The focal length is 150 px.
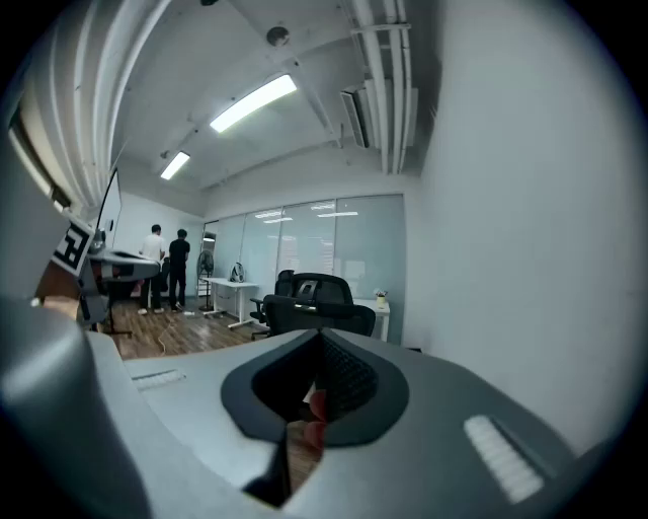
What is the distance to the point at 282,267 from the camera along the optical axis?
2.66 meters

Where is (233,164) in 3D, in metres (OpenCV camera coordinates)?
(-1.995, -2.068, 2.866)

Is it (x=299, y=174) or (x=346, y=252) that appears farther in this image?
(x=299, y=174)

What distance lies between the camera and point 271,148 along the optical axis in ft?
8.16

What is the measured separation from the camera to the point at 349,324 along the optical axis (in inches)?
23.63

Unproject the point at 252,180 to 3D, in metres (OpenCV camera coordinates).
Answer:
(-1.633, -1.780, 3.215)

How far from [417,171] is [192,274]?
5726mm

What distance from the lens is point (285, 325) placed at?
2.273 ft

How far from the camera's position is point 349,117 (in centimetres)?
138.4

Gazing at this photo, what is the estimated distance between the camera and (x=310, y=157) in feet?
8.79

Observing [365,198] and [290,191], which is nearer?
[365,198]

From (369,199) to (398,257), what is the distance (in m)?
0.98

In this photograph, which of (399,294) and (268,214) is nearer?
(399,294)

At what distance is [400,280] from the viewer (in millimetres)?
1948

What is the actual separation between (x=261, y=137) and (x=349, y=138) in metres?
1.57

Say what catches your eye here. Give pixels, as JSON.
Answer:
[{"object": "chair", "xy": [314, 297]}]

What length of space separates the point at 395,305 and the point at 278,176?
3.16 m

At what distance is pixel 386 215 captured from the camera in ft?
6.88
